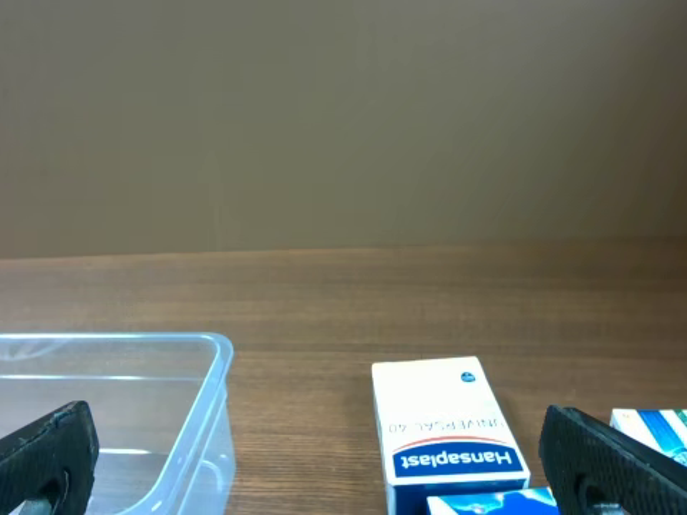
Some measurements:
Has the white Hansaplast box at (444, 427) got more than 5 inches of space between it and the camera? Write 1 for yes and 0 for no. 1
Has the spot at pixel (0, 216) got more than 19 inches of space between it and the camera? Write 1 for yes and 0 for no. 1
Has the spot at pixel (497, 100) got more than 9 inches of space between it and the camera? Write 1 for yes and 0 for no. 1
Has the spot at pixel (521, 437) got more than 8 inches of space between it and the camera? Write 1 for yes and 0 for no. 1
